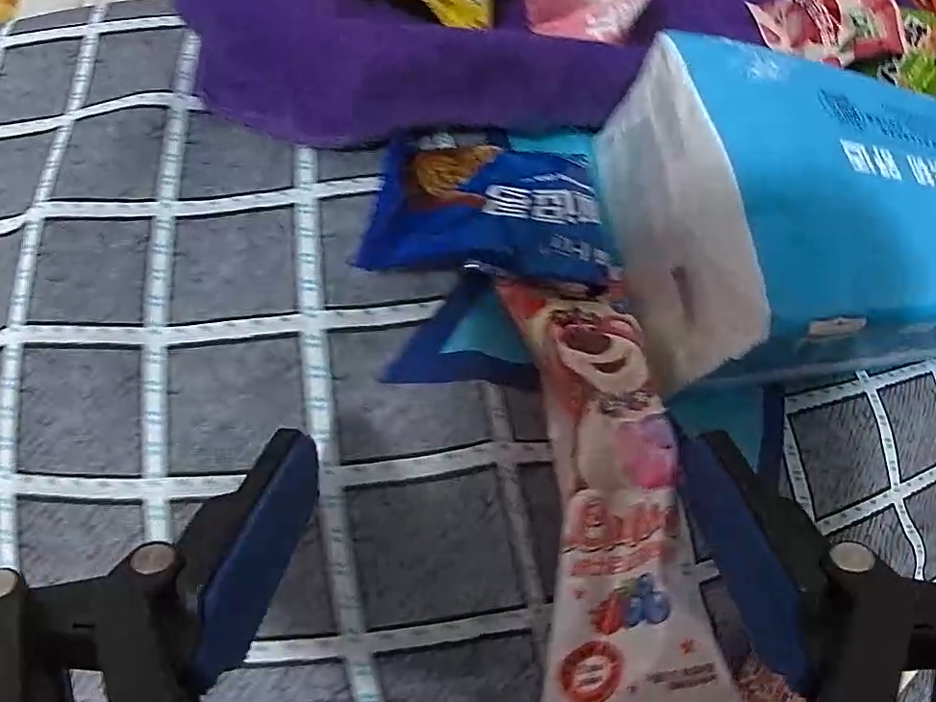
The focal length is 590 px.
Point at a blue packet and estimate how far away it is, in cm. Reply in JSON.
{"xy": [457, 199], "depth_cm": 14.3}
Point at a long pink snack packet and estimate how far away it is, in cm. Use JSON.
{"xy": [639, 681], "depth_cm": 8.8}
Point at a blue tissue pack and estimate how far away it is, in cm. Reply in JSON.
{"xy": [799, 216], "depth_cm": 11.6}
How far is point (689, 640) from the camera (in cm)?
9.0
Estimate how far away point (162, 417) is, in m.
0.122
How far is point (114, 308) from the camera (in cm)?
13.1
